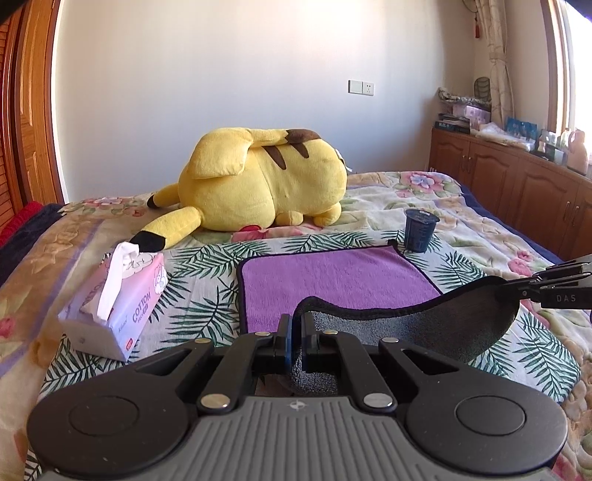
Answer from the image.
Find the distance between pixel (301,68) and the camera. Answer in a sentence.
Pixel (301,68) lies at roughly 1303 mm from the camera.
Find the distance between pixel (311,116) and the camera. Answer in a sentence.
Pixel (311,116) lies at roughly 1467 mm from the camera.
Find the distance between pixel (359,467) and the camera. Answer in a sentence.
Pixel (359,467) lies at roughly 39 mm from the camera.
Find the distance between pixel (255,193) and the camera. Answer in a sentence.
Pixel (255,193) lies at roughly 554 mm from the camera.
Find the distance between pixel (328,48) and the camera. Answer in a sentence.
Pixel (328,48) lies at roughly 1262 mm from the camera.
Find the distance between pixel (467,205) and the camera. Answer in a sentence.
Pixel (467,205) lies at roughly 831 mm from the camera.
